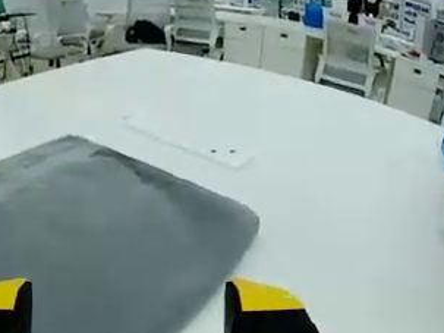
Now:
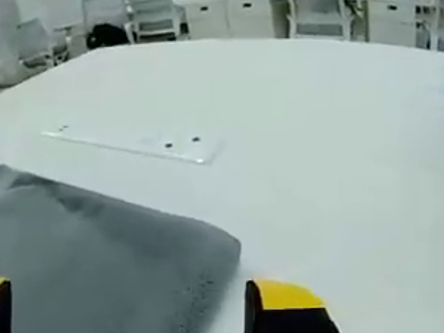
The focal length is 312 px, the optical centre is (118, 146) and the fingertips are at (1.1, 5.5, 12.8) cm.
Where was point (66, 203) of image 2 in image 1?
[142, 176]
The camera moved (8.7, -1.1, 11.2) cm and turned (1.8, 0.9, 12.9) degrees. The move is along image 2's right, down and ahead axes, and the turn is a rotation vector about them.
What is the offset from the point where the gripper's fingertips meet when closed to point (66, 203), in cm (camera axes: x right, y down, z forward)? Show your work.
In image 1: (142, 176)
Lens distortion: small
Corrected for the turn = (142, 176) rotated by (-1.8, -0.9, -12.9) degrees = (144, 180)
Disparity in x = 144 - 66 = 78 px
Pixels from centre = 144 - 118 = 26 px
Depth = (focal length * move right - pixels from centre * move ahead) / disparity = (312 * 8.7 - 26 * 11.2) / 78 = (2714.4 - 291.2) / 78 = 2423.2 / 78 = 31.1 cm
Right of the camera ≈ -5.3 cm
Down from the camera ≈ 5.8 cm
Offset = (right, down, depth) - fingertips = (-5.3, 5.8, 31.1) - (1.1, 5.5, 12.8) = (-6.4, 0.3, 18.3) cm
Is that point where the fingertips would close? no
